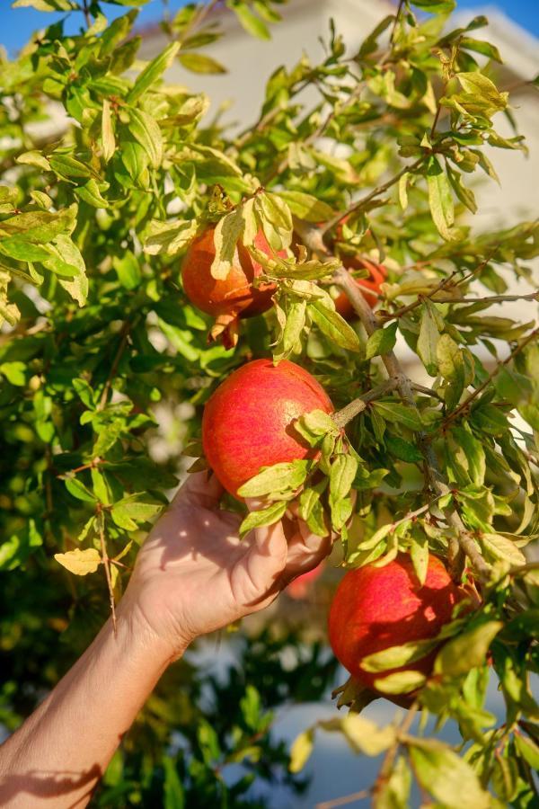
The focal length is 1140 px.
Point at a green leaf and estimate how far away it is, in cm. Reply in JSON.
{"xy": [440, 200], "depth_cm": 82.6}
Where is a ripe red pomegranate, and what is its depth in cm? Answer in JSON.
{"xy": [390, 613], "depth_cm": 74.7}
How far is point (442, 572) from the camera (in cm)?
76.0
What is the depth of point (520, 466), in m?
0.794
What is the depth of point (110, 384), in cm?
98.1
